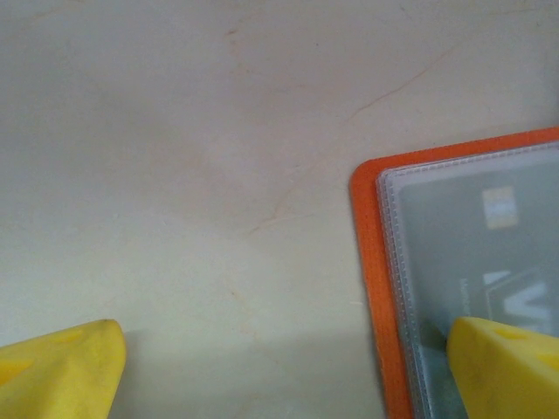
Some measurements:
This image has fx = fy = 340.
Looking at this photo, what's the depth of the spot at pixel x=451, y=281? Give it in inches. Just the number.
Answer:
3.9
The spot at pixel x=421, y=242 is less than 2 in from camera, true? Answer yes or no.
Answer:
no
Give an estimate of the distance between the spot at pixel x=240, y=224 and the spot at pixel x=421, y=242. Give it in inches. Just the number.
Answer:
2.1
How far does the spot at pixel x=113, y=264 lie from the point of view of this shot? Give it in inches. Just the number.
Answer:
4.0
